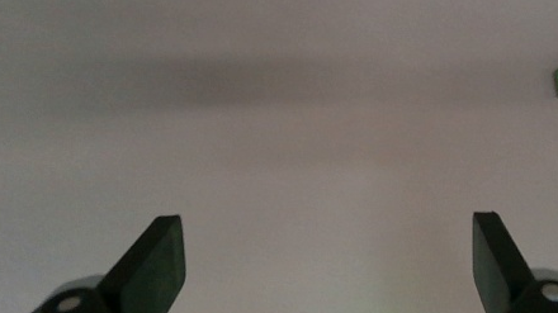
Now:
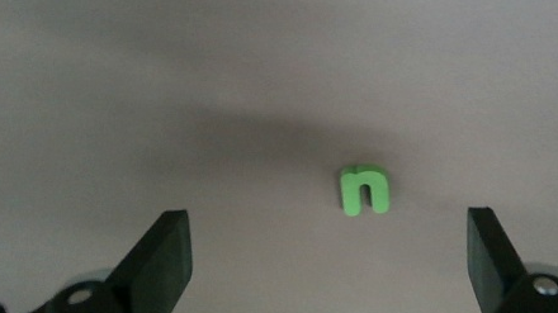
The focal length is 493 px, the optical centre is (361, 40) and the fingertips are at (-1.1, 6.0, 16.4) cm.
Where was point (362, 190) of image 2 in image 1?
out of view
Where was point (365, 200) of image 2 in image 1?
out of view
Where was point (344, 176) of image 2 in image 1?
out of view
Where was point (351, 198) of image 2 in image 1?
out of view
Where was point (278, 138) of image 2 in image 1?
[511, 59]
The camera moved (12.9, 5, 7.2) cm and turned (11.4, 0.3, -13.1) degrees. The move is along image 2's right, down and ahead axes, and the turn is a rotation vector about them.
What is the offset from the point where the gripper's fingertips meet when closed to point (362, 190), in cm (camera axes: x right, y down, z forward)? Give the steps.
In image 1: out of view, so can't triangulate
Depth ≈ 25.2 cm
Right of the camera = (x − centre x) × depth / focal length = (362 − 361) × 25.2 / 493 = 0.1 cm
Down from the camera = (y − centre y) × depth / focal length = (190 − 40) × 25.2 / 493 = 7.7 cm
From the fingertips = (right, down, depth) − fingertips = (0.1, 7.7, 25.2) − (-1.1, 6.0, 16.4) = (1.2, 1.7, 8.8) cm
If I closed now, would that point be between the fingertips? no
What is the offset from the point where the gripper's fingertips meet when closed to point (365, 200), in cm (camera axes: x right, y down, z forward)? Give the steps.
In image 1: out of view, so can't triangulate
Depth ≈ 25.3 cm
Right of the camera = (x − centre x) × depth / focal length = (365 − 361) × 25.3 / 493 = 0.2 cm
Down from the camera = (y − centre y) × depth / focal length = (200 − 40) × 25.3 / 493 = 8.2 cm
From the fingertips = (right, down, depth) − fingertips = (0.2, 8.2, 25.3) − (-1.1, 6.0, 16.4) = (1.3, 2.2, 8.9) cm
If I closed now, would that point be between the fingertips? no
